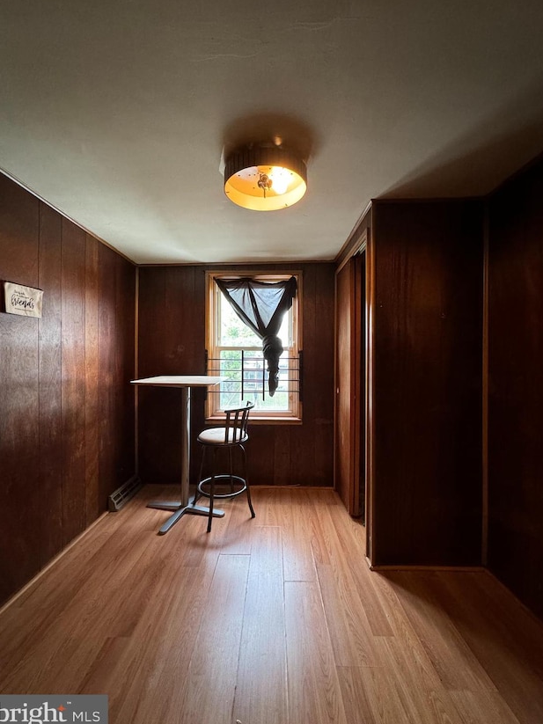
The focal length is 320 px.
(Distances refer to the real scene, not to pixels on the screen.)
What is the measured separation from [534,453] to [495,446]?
0.89 feet

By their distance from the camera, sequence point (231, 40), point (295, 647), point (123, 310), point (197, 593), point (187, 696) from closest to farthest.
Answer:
point (231, 40) < point (187, 696) < point (295, 647) < point (197, 593) < point (123, 310)

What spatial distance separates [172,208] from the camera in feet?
6.69

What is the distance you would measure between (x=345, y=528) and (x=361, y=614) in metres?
0.83

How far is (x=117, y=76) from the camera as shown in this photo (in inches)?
41.6

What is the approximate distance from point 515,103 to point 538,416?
1357 millimetres

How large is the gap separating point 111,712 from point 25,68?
87.6 inches

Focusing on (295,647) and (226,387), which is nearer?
(295,647)

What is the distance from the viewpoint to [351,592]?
5.83ft

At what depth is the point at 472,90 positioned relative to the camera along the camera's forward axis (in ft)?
3.73

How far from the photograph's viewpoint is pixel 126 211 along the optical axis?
2.08 meters

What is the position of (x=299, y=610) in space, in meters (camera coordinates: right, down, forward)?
(0.14, 1.27, 1.65)

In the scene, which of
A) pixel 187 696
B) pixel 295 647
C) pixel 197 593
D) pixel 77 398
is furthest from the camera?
pixel 77 398

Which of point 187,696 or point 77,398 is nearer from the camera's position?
point 187,696

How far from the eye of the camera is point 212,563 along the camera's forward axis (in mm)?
2005

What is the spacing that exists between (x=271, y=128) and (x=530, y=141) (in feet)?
3.80

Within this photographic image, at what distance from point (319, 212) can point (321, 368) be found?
1522 millimetres

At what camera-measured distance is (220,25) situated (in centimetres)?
90

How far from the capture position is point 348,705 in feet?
3.95

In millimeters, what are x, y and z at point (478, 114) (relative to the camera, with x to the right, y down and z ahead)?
(807, -968, 1261)

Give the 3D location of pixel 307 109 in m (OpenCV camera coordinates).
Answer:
(0.13, -0.96, 1.21)

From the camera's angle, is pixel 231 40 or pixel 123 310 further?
pixel 123 310

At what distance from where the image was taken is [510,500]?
1770 mm
